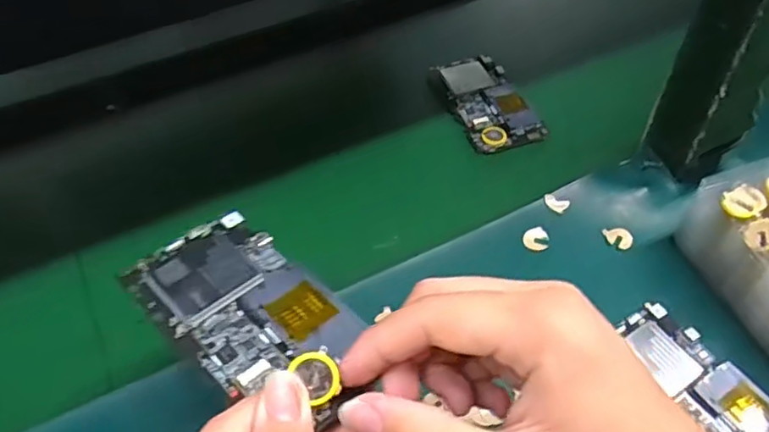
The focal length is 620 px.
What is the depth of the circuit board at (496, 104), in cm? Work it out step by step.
Edges: (431, 68), (547, 133)
Physical span: about 12.0 cm
Span in the image = sqrt((547 - 431)^2 + (133 - 68)^2) = 133 px
Depth = focal length * physical span / span in the image = 620 * 12.0 / 133 = 55.9 cm
